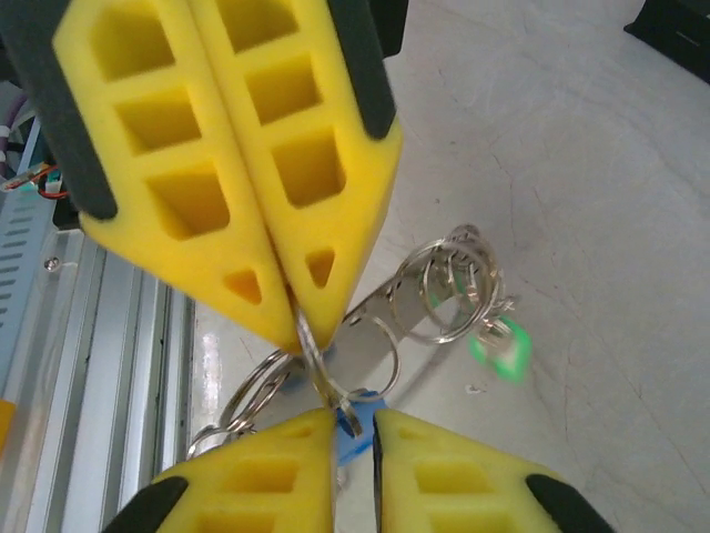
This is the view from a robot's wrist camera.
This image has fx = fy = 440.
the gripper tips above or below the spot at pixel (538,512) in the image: Above.
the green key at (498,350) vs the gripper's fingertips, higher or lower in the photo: Higher.
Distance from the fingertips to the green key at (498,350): 18.9cm.
